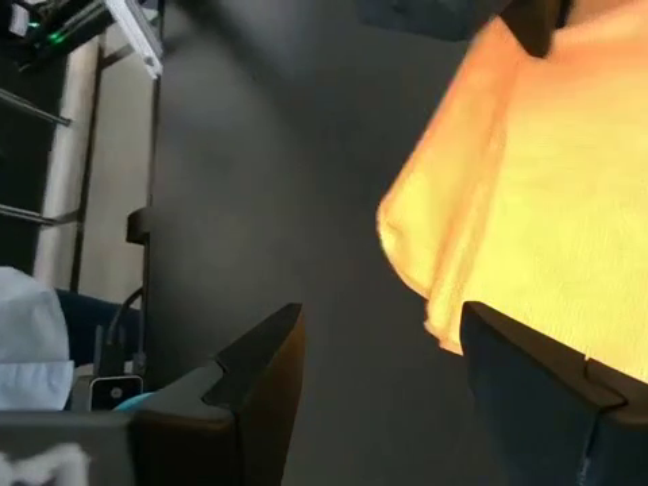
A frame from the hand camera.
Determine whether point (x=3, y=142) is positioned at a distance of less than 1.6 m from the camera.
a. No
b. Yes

a

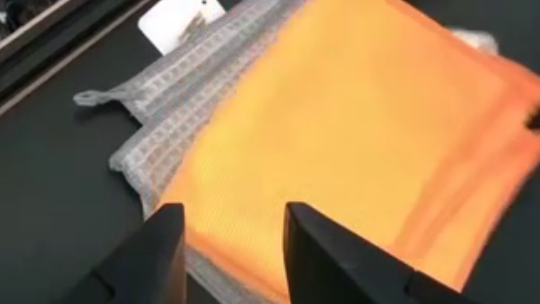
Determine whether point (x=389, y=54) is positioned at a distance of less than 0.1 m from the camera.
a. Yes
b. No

b

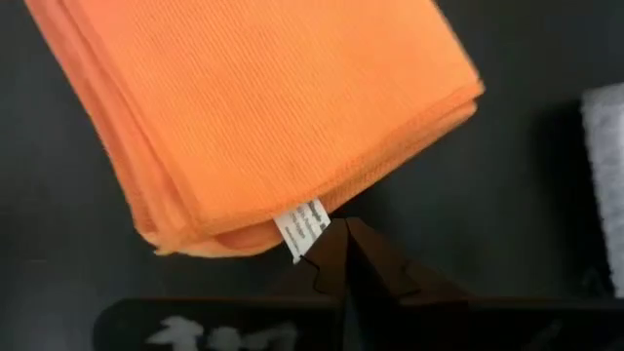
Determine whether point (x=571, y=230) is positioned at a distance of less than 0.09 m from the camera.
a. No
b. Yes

a

